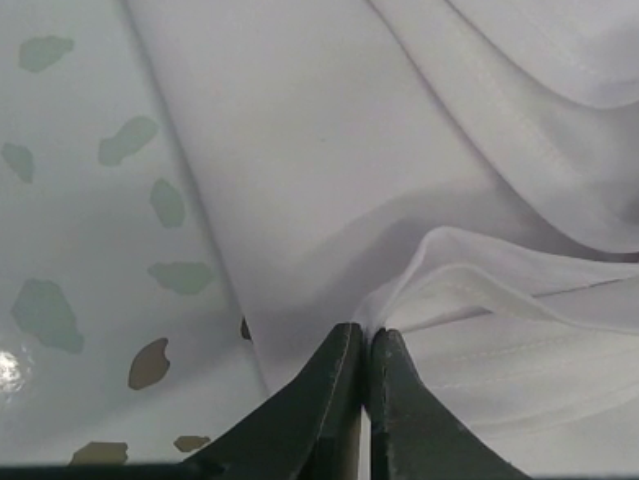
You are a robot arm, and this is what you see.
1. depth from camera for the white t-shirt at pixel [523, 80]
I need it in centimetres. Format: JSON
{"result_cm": 16.3}
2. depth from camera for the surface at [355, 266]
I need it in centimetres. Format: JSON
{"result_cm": 16.6}
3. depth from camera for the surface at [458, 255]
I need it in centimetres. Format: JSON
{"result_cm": 16.3}
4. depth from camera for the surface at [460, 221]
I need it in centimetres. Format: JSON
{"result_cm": 17.2}
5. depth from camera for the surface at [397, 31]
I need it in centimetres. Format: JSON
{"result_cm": 15.2}
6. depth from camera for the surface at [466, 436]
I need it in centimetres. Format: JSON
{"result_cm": 8.3}
